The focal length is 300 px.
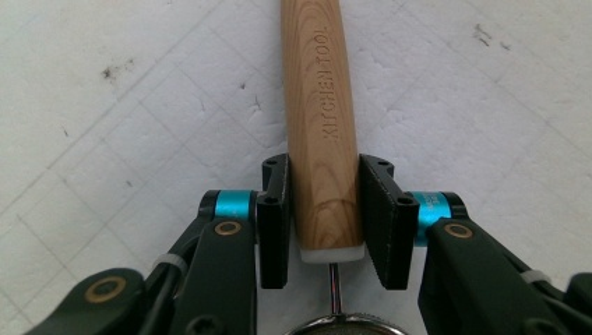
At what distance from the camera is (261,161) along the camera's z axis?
4.28 inches

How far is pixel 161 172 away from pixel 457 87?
11.4 centimetres

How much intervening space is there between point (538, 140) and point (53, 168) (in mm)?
177

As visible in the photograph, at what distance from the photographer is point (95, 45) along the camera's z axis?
0.381ft

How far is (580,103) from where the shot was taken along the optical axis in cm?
11.2

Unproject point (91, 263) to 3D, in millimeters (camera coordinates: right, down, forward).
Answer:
(-70, 33, 103)

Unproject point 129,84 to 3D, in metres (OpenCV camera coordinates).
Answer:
(-0.062, -0.031, 0.113)

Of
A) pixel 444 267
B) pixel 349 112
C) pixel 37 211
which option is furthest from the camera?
pixel 37 211

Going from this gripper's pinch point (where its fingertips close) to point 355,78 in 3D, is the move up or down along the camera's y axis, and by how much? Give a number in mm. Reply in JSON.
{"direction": "up", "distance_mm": 40}

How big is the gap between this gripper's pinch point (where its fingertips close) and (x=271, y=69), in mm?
48

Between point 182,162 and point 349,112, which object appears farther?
point 182,162

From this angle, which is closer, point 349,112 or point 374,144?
point 349,112

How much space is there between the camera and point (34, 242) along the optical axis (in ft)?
0.341

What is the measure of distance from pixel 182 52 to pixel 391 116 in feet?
0.272

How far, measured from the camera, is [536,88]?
113mm

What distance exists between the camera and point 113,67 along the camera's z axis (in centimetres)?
11.5

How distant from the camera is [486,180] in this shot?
4.23 inches

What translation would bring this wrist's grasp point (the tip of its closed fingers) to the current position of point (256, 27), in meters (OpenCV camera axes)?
(-0.026, -0.061, 0.005)

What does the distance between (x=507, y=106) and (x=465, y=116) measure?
17 mm

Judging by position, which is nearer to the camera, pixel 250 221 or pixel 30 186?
pixel 250 221

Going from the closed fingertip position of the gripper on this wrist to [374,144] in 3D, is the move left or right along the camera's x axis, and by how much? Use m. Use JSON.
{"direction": "right", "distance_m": 0.018}

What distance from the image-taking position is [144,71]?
11.4cm

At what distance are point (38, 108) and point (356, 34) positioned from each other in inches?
4.86

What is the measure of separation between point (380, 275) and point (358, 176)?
0.026 m

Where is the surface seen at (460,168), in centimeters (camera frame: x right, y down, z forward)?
(5.9, 0.1, 10.8)

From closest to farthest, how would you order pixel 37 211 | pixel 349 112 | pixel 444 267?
pixel 444 267 → pixel 349 112 → pixel 37 211

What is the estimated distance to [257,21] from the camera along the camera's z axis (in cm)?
11.8
